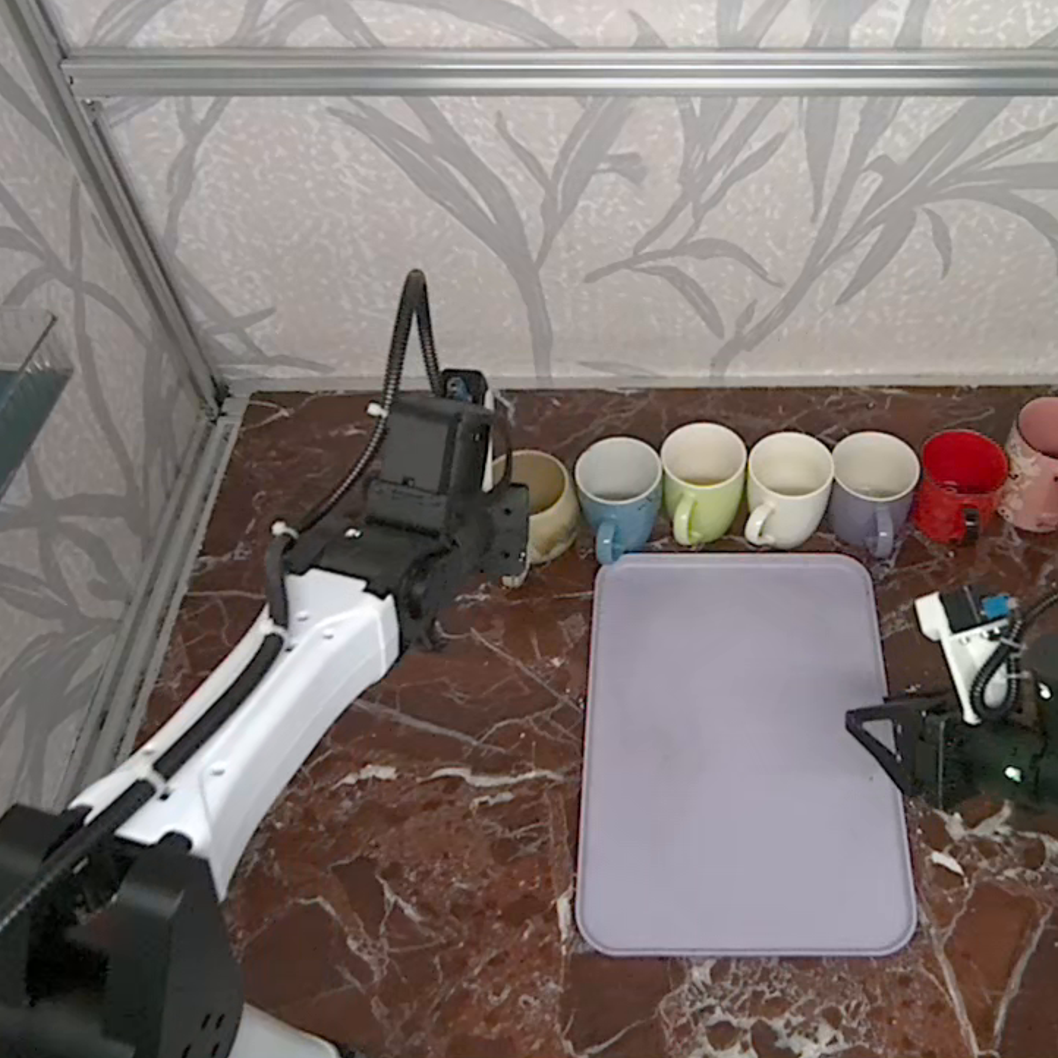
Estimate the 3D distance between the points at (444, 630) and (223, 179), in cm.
49.9
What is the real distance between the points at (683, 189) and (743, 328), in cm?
19.8
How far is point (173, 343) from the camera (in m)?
1.153
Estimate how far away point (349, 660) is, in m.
0.557
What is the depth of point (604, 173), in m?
1.074
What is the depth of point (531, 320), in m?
1.217
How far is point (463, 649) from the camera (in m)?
1.021
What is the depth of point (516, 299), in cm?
119.3
